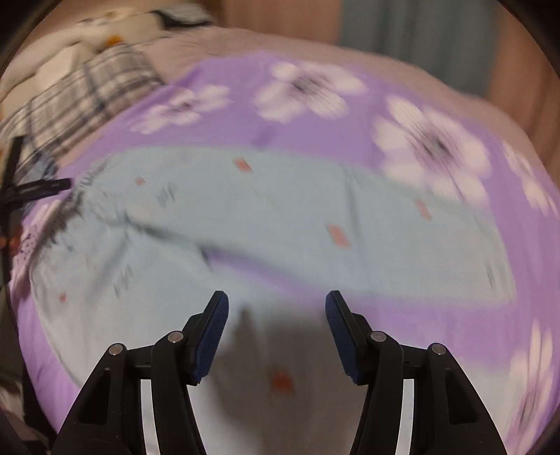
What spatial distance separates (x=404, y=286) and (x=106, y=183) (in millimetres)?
475

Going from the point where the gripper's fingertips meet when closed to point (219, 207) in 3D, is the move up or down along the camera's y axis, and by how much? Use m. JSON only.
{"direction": "up", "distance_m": 0.076}

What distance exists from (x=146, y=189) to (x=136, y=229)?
88 millimetres

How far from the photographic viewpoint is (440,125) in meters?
0.291

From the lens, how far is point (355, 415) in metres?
0.125

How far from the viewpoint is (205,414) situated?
0.412ft

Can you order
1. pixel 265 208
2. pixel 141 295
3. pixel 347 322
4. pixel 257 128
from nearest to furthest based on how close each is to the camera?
pixel 347 322 → pixel 141 295 → pixel 265 208 → pixel 257 128

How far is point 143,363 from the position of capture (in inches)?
2.39

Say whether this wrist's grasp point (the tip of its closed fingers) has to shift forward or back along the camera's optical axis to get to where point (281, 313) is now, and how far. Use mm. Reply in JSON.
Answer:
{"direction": "forward", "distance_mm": 50}

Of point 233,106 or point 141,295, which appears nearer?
point 141,295

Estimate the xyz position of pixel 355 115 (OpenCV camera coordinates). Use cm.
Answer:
(14.1, -23.0, 33.4)

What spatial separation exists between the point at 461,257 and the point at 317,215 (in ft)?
0.672

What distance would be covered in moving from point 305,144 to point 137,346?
0.357 m

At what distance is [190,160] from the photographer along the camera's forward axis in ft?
1.058

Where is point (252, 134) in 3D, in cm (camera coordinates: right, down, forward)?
(-4.9, -19.6, 36.5)

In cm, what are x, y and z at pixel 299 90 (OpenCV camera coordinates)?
(4.5, -32.8, 39.0)

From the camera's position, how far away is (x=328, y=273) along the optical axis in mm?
203

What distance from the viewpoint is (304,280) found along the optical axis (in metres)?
0.197

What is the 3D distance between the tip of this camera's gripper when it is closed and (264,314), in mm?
58

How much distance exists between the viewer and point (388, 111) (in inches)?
12.44

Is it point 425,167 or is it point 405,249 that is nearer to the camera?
point 405,249

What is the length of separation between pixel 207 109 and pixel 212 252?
16.98 inches

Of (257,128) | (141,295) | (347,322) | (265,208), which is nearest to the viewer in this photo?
(347,322)

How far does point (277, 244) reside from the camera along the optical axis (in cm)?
22.1

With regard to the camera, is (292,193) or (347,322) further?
(292,193)

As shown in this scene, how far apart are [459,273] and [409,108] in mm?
328

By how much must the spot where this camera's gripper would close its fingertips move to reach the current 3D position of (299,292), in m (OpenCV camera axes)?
(0.018, 0.010, 0.061)
